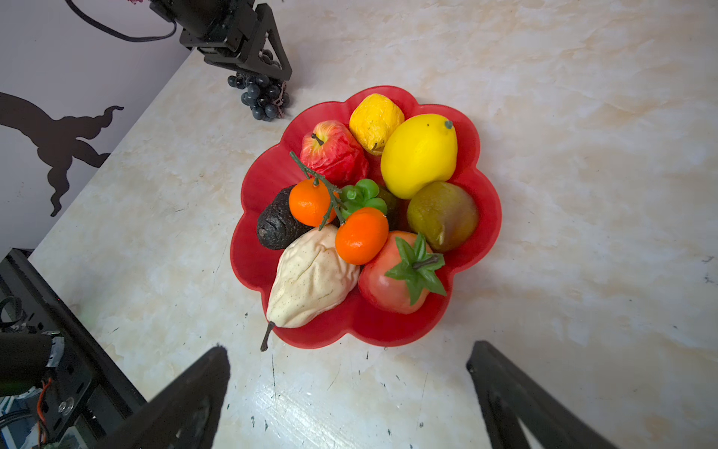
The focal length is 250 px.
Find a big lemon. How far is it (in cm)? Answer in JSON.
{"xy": [420, 150], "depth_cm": 20.3}
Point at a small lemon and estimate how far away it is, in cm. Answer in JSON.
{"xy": [377, 116], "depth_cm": 24.8}
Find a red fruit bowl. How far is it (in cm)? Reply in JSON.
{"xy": [380, 328], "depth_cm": 19.0}
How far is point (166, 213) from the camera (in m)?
0.389
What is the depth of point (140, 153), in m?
0.483
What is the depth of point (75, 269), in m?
0.402
